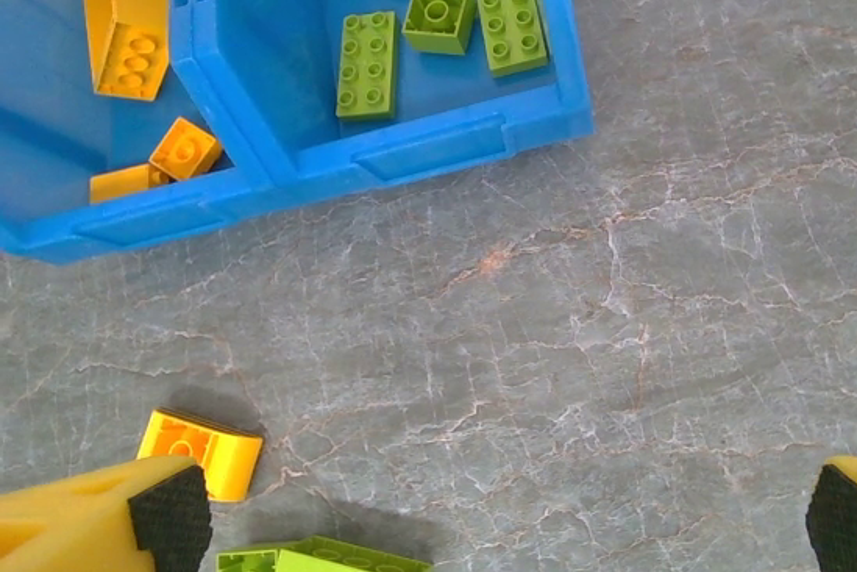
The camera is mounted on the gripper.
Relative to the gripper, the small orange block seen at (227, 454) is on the left.
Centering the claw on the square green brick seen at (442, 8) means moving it 35 mm to the left and 47 mm up.
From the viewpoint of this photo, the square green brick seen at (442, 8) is 335 mm away.
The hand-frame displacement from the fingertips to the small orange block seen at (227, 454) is 138 mm to the left, 147 mm down and 158 mm forward.
